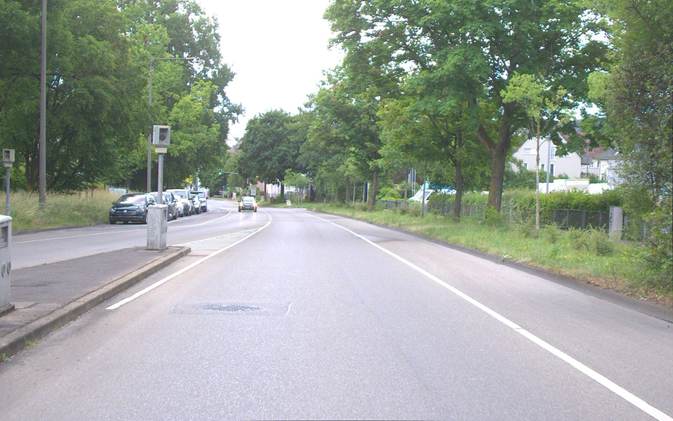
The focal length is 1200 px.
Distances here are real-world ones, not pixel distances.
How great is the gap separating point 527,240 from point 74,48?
32.8 metres

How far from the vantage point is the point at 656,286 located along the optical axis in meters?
16.9

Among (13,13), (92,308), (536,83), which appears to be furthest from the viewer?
(13,13)

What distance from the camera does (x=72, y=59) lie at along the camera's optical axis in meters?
53.4

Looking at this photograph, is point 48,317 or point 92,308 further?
point 92,308

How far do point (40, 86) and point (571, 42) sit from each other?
2737 cm

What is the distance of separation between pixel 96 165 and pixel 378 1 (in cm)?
3054

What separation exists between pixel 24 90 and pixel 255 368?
50.7 meters

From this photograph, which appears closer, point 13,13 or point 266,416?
point 266,416

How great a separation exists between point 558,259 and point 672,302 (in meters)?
6.94

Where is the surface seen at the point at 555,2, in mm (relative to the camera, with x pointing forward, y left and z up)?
(37425, -6894, 6306)

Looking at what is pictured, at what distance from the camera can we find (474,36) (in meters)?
45.3

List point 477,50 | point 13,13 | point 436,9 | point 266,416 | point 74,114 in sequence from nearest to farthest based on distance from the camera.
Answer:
point 266,416
point 477,50
point 436,9
point 13,13
point 74,114

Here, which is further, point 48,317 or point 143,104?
point 143,104

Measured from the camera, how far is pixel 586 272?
2018 centimetres

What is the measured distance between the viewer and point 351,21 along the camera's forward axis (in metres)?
43.1

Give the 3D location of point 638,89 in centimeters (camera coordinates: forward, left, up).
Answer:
(1698, -430, 164)

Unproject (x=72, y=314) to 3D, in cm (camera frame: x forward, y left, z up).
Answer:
(1311, 286, -117)

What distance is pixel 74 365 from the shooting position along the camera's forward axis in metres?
10.3

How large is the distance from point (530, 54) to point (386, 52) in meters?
6.20

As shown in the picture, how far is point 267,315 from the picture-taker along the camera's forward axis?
1444cm

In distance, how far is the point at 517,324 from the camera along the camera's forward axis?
45.9ft

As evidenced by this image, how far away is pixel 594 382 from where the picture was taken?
383 inches
